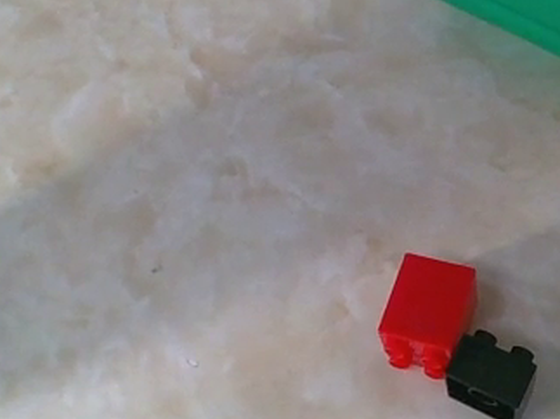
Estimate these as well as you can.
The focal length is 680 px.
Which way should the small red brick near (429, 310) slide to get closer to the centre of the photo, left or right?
left

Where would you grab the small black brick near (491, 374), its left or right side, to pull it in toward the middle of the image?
left

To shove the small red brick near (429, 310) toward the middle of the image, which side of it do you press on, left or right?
right

